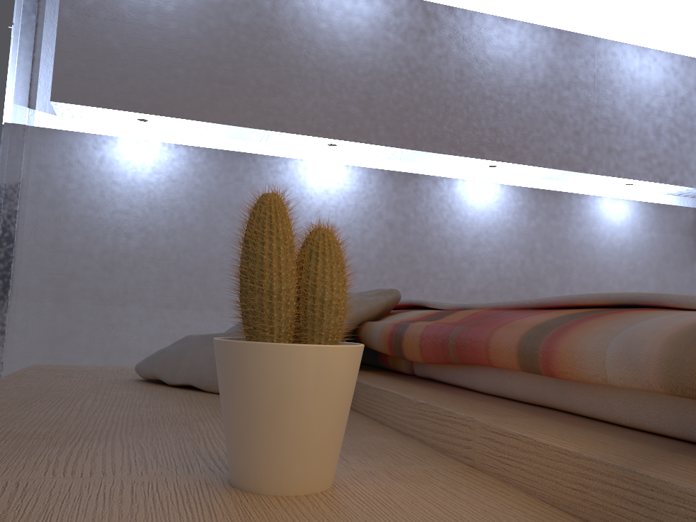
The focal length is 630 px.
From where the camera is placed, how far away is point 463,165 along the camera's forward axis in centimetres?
357

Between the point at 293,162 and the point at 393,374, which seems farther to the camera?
the point at 293,162

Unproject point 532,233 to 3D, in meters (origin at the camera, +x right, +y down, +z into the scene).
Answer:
(1.10, -0.16, 3.75)

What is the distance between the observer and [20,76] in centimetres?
296

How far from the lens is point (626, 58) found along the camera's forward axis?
12.4ft

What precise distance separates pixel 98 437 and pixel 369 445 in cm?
33

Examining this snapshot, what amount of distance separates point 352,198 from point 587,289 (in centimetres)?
158

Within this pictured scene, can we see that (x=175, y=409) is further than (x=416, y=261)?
No

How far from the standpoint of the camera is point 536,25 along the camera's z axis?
361 centimetres

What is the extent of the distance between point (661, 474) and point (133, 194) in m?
2.97

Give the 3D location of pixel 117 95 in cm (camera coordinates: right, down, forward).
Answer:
(-106, -76, 288)

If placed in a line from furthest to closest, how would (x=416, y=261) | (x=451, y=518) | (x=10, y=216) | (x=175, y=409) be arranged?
(x=416, y=261)
(x=10, y=216)
(x=175, y=409)
(x=451, y=518)

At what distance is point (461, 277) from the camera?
359 centimetres

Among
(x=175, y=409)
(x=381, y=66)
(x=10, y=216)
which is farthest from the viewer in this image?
(x=381, y=66)

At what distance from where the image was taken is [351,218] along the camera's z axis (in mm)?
3414

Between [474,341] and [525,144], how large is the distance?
2.87 m

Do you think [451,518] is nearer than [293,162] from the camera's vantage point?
Yes

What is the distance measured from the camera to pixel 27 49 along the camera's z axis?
9.79 ft

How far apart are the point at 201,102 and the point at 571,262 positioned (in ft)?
7.67

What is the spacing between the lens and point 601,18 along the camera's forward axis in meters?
3.75

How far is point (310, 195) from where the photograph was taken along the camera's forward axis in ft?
11.0

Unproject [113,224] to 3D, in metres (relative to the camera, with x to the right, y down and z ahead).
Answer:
(-1.14, -0.18, 3.05)

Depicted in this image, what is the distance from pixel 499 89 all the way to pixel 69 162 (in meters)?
2.28
